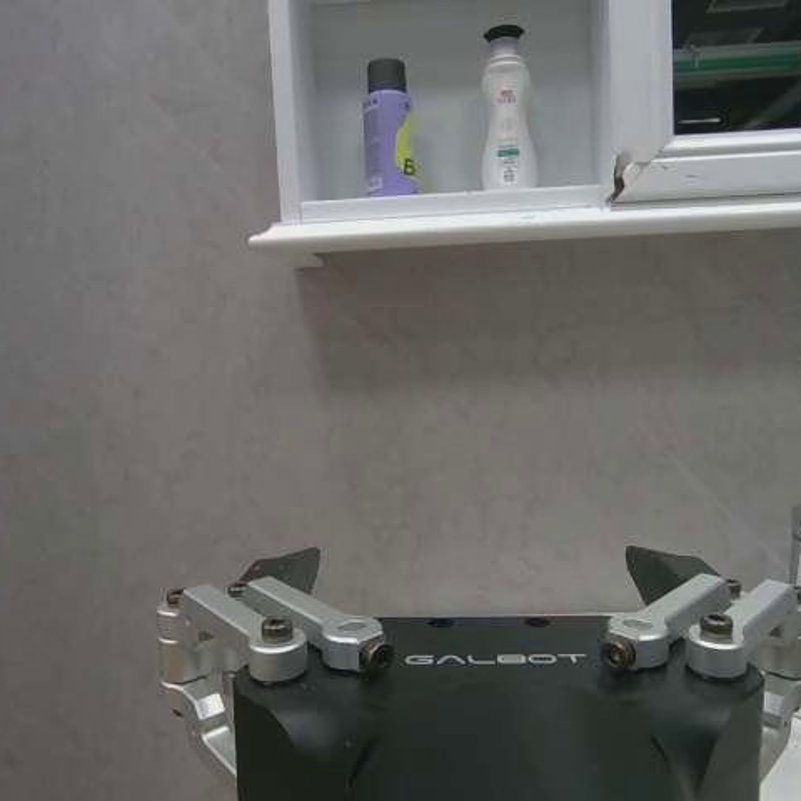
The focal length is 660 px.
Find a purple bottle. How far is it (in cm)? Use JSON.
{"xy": [387, 107], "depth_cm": 56.3}
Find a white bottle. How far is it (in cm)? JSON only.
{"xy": [509, 162], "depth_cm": 57.1}
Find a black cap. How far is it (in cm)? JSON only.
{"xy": [387, 74], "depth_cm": 56.3}
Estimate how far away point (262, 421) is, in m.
0.682
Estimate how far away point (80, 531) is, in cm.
71.2
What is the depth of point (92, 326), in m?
0.687
